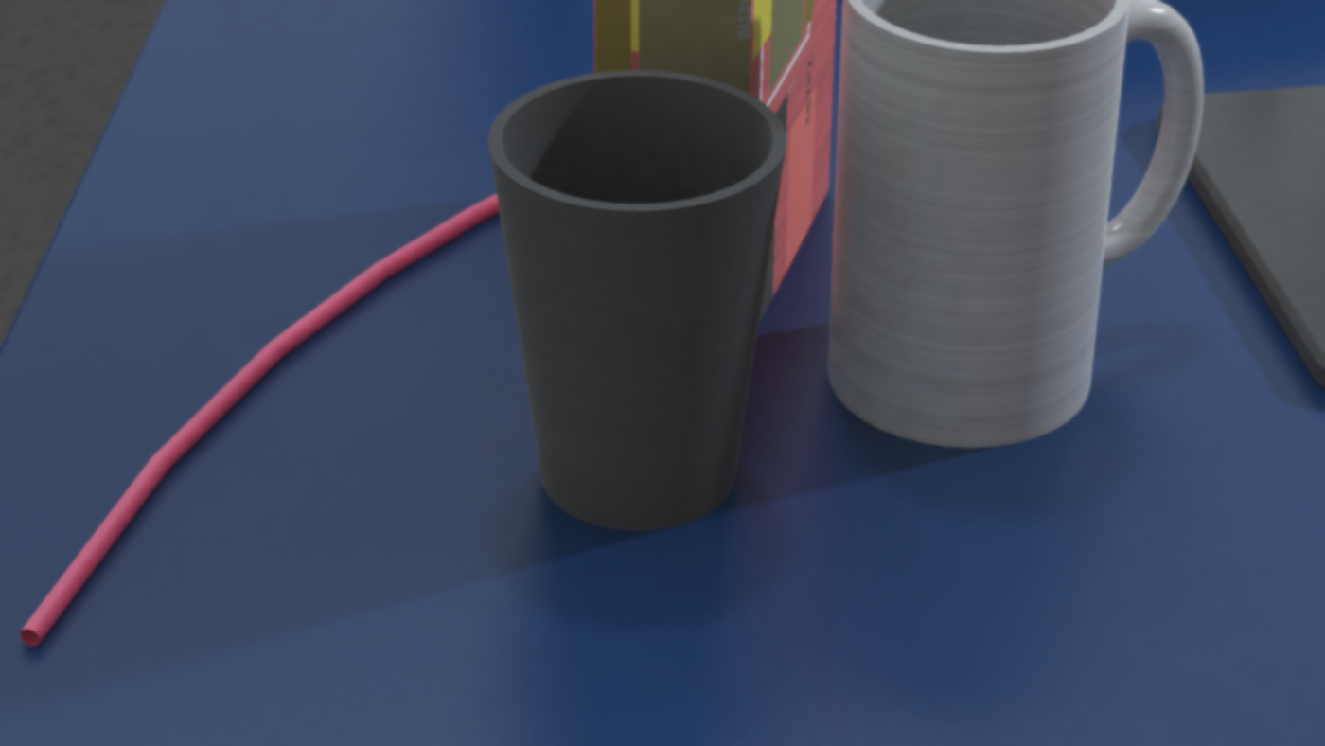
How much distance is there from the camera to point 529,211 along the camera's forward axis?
61.3 centimetres

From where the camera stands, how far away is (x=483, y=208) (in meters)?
0.781

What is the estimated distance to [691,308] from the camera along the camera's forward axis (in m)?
0.621

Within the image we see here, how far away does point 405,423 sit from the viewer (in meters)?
0.698

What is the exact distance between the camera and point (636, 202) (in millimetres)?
670

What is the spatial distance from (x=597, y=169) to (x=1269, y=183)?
22.4 centimetres

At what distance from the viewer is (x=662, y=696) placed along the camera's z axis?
60.8 cm

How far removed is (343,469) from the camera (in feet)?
2.234

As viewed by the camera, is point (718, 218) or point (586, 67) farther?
point (586, 67)

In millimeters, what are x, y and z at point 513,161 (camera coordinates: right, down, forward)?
(-34, -49, 641)

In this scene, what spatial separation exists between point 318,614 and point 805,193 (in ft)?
0.683

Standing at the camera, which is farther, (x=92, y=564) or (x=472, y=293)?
(x=472, y=293)

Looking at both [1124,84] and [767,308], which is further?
[1124,84]

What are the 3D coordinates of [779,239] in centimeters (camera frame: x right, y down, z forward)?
(3.1, -3.6, 74.4)

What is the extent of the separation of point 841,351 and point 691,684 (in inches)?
4.78

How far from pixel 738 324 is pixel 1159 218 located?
144 mm

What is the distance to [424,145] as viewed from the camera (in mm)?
822
